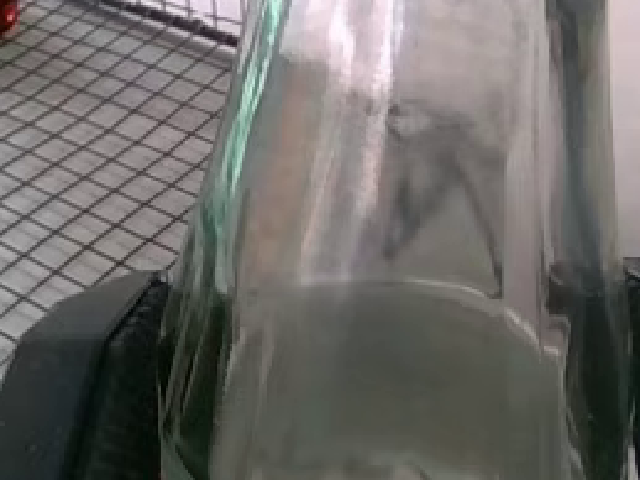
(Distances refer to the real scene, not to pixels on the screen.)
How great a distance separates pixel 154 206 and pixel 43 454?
0.730ft

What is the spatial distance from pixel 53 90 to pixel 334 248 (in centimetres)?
27.8

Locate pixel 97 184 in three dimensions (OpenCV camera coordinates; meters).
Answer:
(-0.068, -0.017, 0.297)

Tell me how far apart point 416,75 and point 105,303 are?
0.04 metres

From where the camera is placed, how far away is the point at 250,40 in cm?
8.6

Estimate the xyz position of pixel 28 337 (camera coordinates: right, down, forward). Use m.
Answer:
(-0.026, 0.009, 0.086)

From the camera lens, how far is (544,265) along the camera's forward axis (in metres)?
0.08

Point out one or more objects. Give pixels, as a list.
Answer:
- bottle [386,379]

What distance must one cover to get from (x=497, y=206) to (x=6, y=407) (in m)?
0.04

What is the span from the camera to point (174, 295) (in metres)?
0.09

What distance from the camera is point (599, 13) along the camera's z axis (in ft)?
0.27

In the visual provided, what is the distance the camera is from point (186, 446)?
89 millimetres

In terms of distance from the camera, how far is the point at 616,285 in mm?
87

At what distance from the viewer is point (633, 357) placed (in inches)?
3.69

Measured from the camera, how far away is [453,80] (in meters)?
0.08
